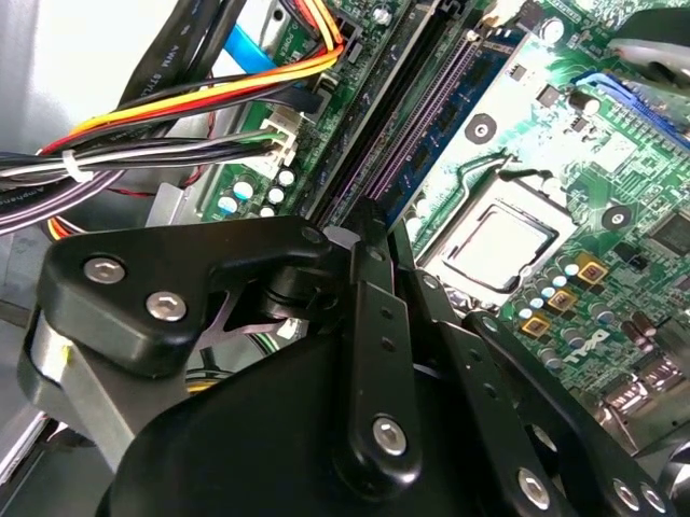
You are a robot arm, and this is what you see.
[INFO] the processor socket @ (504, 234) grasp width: 0.054 metres
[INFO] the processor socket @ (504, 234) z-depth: 0.181 metres
